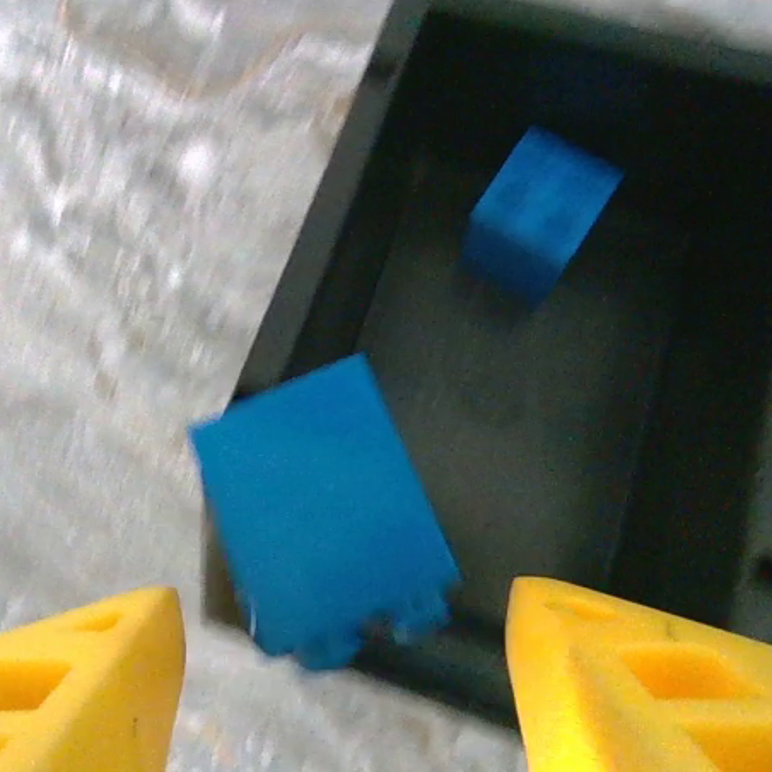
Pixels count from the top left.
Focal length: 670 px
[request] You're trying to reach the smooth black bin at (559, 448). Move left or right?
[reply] The smooth black bin at (559, 448) lies to the gripper's right.
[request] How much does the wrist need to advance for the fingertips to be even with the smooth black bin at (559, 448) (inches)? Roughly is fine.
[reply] The approach depth from the fingertips to the smooth black bin at (559, 448) is about 4in.
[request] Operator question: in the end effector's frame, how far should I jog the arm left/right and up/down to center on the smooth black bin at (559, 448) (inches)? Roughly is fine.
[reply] To center the smooth black bin at (559, 448) on the tool axis, the gripper moves 3in to the right and 2in down.
